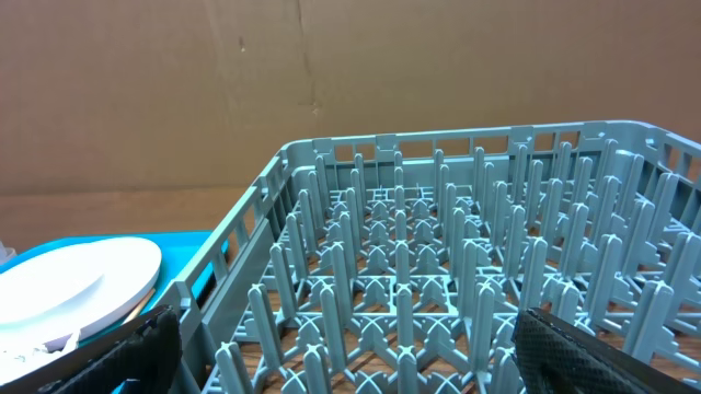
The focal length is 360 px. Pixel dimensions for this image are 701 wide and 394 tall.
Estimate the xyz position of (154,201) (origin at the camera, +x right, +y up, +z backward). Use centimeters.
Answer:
(-35.0, -1.2, -64.3)

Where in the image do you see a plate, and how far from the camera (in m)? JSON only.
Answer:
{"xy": [77, 286], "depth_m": 0.347}

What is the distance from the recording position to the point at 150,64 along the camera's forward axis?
592 millimetres

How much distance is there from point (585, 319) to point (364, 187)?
0.31 meters

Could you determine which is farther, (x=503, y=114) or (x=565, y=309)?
(x=503, y=114)

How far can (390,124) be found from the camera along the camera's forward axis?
0.58 metres

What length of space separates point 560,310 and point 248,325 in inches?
10.06

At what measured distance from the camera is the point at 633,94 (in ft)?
1.70

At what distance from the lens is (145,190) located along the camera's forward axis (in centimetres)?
69.6

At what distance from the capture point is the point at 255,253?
1.221 ft

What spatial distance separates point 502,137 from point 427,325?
34.1cm

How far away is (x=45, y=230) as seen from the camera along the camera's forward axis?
1.929 feet

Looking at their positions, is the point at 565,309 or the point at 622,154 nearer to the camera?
the point at 565,309

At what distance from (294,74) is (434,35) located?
0.22 metres

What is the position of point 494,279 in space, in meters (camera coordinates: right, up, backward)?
(0.145, -0.083, -0.349)

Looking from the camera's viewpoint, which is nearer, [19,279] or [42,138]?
[19,279]

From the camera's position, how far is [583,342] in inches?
2.79

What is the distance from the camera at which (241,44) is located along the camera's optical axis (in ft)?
1.84
